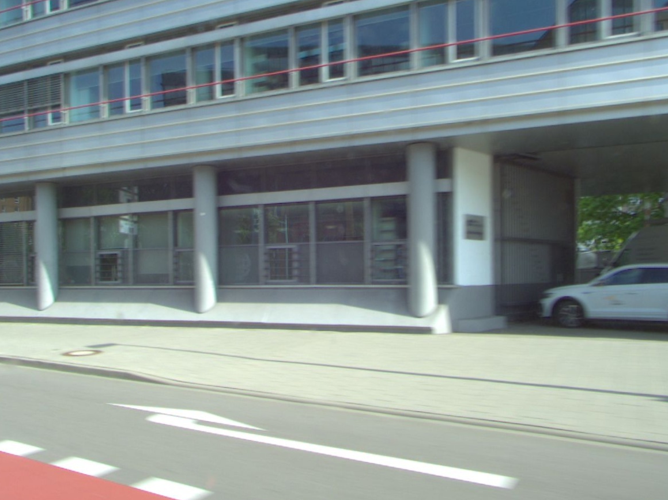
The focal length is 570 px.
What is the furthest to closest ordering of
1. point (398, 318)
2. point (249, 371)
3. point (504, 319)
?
point (504, 319) → point (398, 318) → point (249, 371)

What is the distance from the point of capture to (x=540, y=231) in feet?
55.5

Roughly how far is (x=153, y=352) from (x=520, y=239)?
33.3ft

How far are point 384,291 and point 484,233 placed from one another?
9.78ft

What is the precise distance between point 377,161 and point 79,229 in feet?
33.8

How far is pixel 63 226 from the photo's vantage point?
18206 millimetres

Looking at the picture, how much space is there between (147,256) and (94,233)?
2119 mm

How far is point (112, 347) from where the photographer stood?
11355 mm

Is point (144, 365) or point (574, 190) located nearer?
point (144, 365)

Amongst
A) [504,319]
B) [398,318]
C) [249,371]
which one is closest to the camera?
[249,371]

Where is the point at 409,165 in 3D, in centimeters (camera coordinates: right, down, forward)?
(175, -191, 1362)

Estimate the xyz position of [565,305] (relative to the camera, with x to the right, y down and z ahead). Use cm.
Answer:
(564, 132, 1424)

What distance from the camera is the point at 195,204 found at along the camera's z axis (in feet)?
52.9

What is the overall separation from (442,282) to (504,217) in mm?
2762

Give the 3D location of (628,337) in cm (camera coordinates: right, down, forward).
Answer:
(632, 183, 1262)

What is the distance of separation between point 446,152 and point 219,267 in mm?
6890

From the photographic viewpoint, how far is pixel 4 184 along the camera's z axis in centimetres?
1784

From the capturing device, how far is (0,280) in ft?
62.3

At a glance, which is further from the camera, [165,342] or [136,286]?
[136,286]

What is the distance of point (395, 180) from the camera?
14444 mm

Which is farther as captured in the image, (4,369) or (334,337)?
(334,337)

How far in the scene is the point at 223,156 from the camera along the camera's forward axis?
14729mm

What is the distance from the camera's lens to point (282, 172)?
15.5 metres
